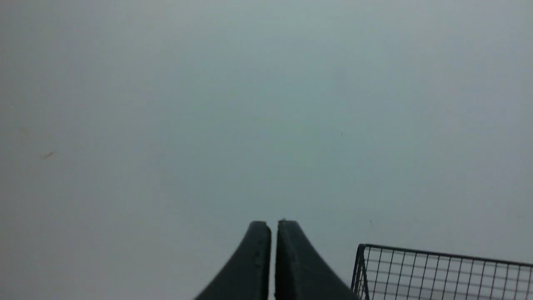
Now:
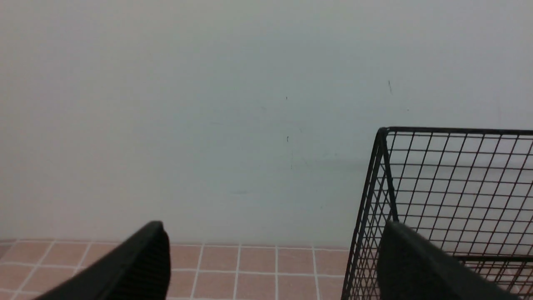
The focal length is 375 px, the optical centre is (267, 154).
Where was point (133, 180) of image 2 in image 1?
[174, 280]
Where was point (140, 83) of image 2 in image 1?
[197, 206]
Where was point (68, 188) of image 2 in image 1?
[122, 283]
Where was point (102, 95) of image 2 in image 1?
[168, 213]
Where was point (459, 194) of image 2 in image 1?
out of view
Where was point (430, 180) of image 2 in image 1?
out of view
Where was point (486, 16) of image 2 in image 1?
[428, 182]
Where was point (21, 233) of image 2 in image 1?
out of view
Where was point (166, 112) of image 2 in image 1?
[210, 229]
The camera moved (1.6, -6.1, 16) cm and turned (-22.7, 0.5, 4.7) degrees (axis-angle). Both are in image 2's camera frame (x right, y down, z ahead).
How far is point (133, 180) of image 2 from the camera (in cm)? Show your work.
Same point in image 1: (174, 280)
Lens distortion: small
Without the rotation = (174, 280) rotated by (22.7, -0.5, -4.7) degrees = (180, 134)
Disparity in x = 180 - 133 = 47 px
Pixels from centre = 180 - 267 = -87 px
Depth = (focal length · move right - pixels from centre · move ahead) / disparity = (375 · 1.6 - (-87) · 16) / 47 = (600 - (-1392)) / 47 = 1992 / 47 = 42.4 cm
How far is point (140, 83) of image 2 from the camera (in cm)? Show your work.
Same point in image 1: (197, 206)
Lens distortion: small
Without the rotation = (197, 206) rotated by (22.7, -0.5, -4.7) degrees = (190, 61)
Disparity in x = 190 - 140 = 50 px
Pixels from centre = 190 - 267 = -77 px
Depth = (focal length · move right - pixels from centre · move ahead) / disparity = (375 · 1.6 - (-77) · 16) / 50 = (600 - (-1232)) / 50 = 1832 / 50 = 36.6 cm
